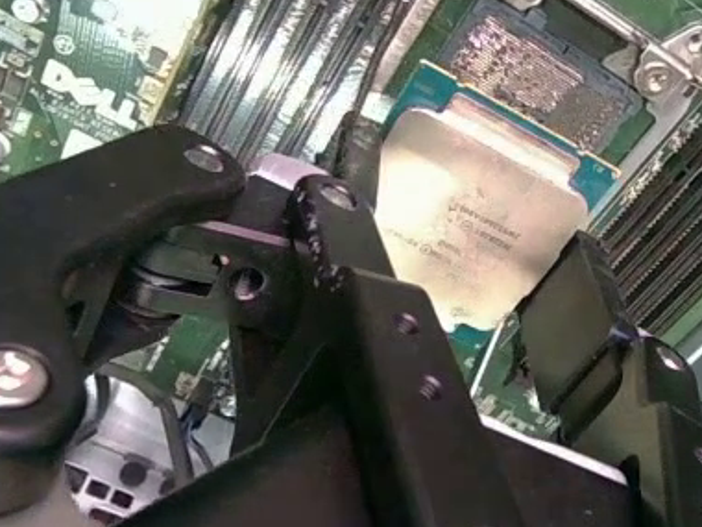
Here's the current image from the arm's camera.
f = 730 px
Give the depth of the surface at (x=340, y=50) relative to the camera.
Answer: 0.189 m
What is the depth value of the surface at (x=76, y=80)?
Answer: 0.204 m
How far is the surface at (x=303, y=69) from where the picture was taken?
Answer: 0.193 m
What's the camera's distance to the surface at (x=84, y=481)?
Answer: 0.300 m
